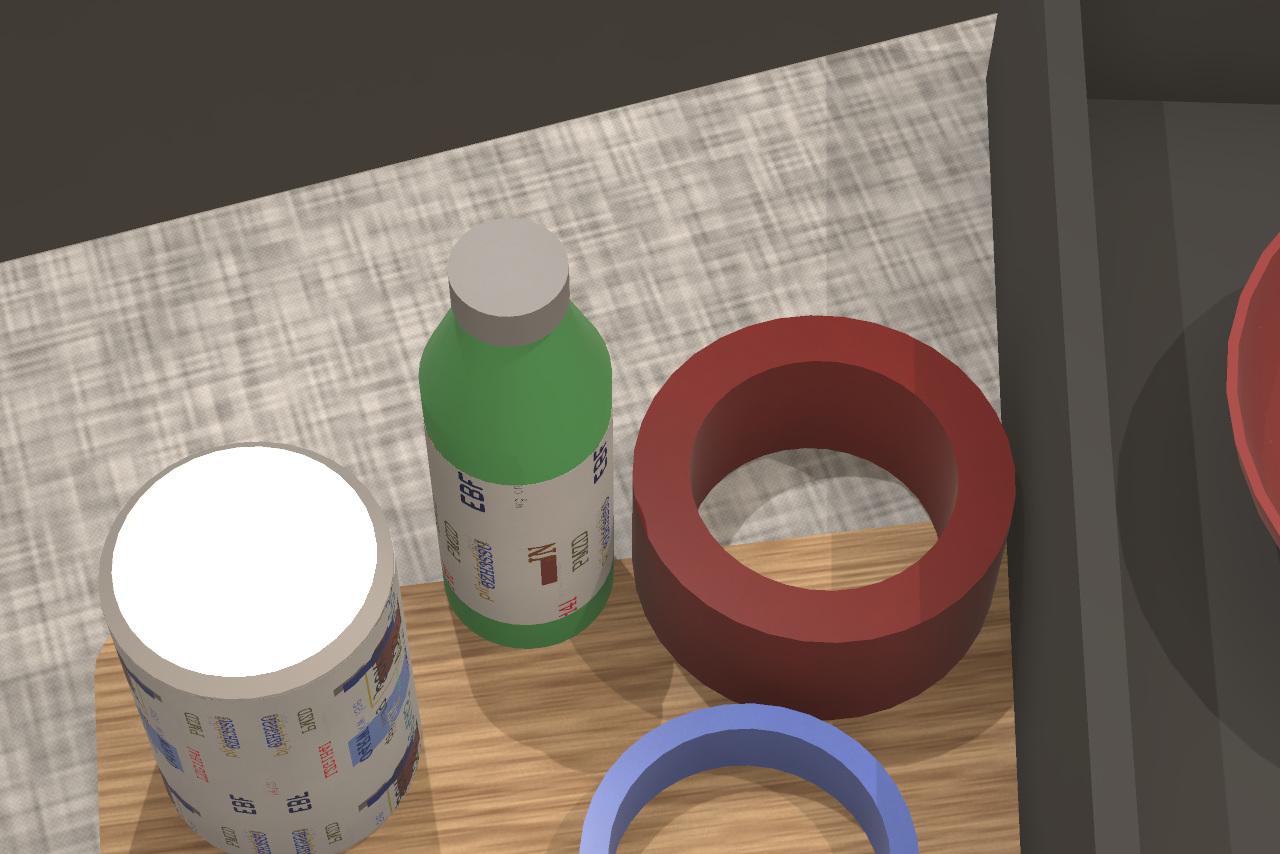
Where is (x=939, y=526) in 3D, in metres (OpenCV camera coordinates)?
(0.089, 0.030, 0.778)

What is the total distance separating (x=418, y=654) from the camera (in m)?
0.761

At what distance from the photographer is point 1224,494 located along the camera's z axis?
0.788 metres

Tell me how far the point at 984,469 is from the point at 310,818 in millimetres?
211

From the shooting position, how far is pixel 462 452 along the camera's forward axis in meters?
0.678

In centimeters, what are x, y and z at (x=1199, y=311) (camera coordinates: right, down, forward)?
(17.6, -3.6, 82.3)

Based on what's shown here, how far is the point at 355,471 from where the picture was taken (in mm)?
797

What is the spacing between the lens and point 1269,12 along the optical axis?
2.724ft

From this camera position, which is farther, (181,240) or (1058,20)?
(181,240)

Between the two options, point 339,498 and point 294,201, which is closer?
point 339,498

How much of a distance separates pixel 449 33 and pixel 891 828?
4.195 ft

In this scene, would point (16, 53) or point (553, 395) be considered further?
point (16, 53)

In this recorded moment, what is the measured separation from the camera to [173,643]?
2.097 ft

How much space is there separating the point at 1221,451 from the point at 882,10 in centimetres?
116.5

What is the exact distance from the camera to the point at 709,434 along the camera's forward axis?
0.760 meters

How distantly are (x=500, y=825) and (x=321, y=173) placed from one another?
115.5 centimetres

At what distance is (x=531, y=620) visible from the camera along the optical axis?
2.452ft
